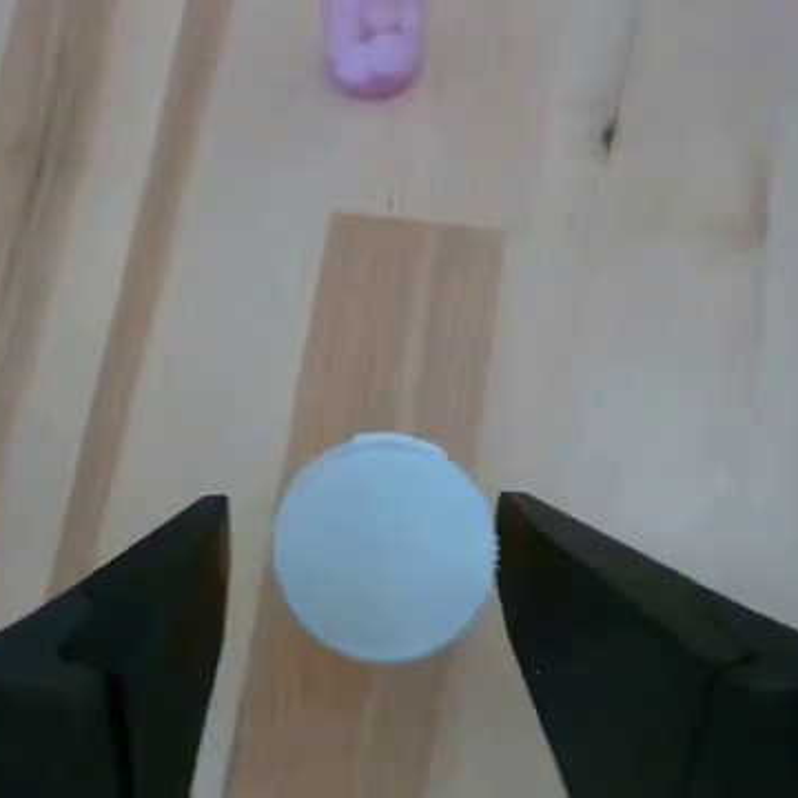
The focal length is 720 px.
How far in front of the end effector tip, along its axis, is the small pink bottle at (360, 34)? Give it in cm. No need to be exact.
9 centimetres
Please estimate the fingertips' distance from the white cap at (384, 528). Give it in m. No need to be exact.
0.03 metres
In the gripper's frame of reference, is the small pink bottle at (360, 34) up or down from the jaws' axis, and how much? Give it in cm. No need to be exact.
up by 8 centimetres
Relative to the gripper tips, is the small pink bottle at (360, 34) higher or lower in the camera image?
higher
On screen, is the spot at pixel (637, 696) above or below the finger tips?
below
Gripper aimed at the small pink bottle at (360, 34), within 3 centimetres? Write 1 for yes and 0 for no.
0
